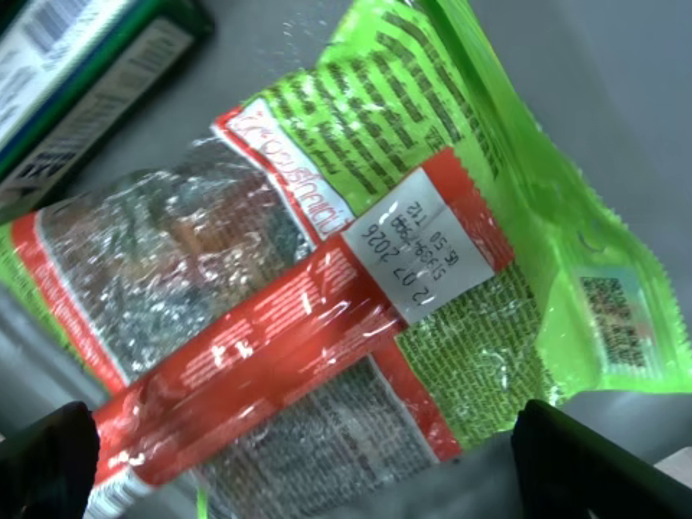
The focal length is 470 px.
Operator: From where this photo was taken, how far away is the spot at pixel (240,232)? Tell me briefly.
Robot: Close to 12.8 cm.
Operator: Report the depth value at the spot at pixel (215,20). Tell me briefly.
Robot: Roughly 13.5 cm from the viewpoint.
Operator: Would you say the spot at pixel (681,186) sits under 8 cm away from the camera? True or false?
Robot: false
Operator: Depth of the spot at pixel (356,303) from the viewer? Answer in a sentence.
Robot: It's roughly 11.9 cm from the lens.
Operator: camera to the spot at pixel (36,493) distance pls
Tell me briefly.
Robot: About 7.2 cm from the camera.
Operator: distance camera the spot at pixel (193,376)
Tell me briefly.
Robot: 12.2 cm or so.
